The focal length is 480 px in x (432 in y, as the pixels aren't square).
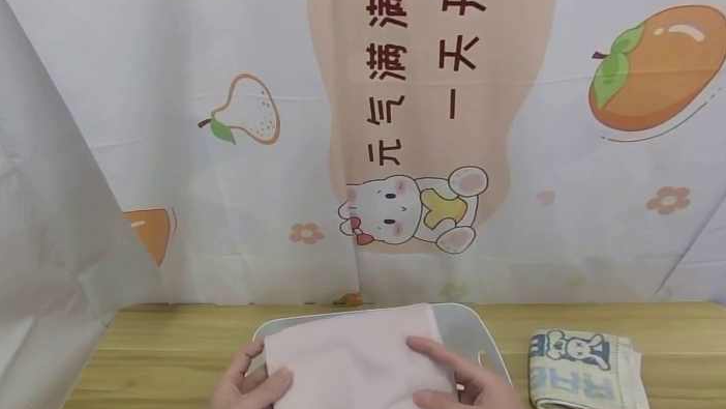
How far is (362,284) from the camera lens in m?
0.769

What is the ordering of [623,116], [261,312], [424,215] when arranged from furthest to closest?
[261,312], [424,215], [623,116]

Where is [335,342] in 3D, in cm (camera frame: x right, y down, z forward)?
(-2.7, 15.4, 46.8)

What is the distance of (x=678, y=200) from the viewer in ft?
2.156

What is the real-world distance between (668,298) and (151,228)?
774mm

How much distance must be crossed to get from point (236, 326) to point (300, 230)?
243mm

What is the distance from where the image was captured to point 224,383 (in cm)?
44.8

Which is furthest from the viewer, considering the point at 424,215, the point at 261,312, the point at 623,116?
the point at 261,312

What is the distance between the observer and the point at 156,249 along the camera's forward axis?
65.7 cm

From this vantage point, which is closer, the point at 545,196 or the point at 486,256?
the point at 545,196

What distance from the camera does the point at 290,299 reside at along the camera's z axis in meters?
0.807

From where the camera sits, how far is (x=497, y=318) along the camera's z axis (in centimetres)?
76.5

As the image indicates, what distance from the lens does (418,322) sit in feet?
1.584

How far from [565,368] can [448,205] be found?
0.951 ft

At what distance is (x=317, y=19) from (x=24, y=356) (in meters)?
0.585

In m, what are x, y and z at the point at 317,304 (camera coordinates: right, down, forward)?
(-0.079, 0.192, 0.811)

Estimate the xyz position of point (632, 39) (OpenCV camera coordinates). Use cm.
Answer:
(27.7, -18.7, 54.5)

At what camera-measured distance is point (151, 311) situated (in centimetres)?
80.8

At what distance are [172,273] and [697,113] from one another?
755 mm

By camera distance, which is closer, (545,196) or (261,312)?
(545,196)

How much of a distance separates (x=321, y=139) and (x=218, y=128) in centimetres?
13.4

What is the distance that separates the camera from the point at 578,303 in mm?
783
